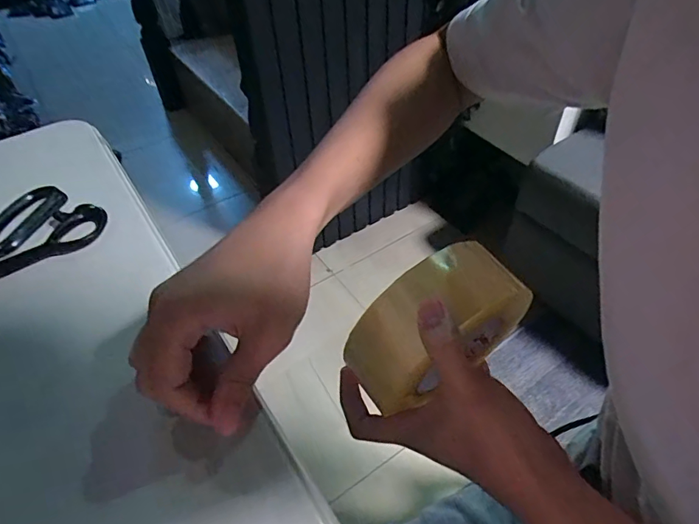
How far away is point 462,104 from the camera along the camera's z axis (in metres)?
0.423

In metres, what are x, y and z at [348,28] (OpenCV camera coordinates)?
(-0.003, -0.538, 1.081)

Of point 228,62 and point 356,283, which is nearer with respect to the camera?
point 356,283

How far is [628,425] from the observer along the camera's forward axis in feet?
0.900

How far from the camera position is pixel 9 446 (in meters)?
0.286

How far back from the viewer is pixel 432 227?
145.2cm

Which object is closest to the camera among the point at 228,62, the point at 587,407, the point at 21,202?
the point at 21,202

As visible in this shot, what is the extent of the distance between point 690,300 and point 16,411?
0.398m

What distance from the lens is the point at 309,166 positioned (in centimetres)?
31.0

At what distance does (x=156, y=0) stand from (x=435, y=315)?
2140 millimetres

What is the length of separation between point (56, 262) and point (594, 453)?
0.488m

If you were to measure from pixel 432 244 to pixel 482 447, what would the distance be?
1256mm

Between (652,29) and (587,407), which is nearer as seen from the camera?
(652,29)

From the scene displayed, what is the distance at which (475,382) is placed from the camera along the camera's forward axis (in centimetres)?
25.6

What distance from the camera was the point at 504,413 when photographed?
0.845 ft

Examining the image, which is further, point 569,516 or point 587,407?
point 587,407

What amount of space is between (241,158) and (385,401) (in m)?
1.370

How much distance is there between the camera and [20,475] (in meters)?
0.275

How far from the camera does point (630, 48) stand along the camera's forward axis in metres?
0.248

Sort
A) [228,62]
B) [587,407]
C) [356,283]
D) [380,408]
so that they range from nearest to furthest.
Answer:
[380,408], [587,407], [356,283], [228,62]

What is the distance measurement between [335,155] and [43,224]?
28.0 centimetres

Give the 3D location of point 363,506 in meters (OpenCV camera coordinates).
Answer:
(0.028, 0.482, 0.924)

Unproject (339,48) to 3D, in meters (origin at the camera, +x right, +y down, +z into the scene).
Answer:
(-0.023, -0.495, 1.089)
